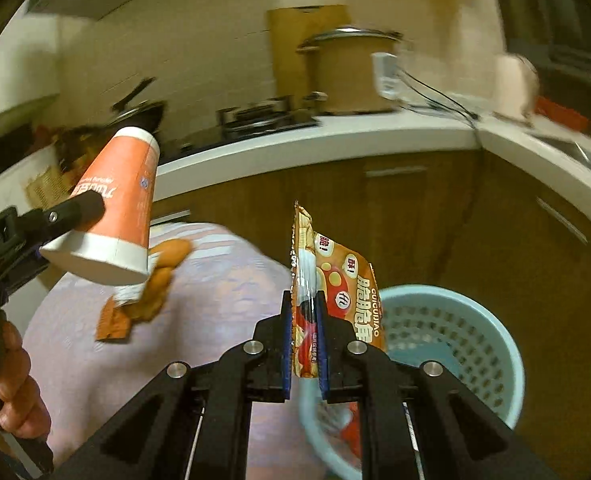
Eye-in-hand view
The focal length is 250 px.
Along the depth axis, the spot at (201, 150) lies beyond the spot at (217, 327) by 21 centimetres.
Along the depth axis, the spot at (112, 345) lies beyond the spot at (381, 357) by 17 centimetres.
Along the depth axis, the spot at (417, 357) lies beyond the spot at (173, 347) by 13 centimetres.
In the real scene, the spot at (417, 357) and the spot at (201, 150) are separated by 58 centimetres, point to point.
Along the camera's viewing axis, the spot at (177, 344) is 24 centimetres out.
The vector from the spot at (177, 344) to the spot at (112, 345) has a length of 11 centimetres.
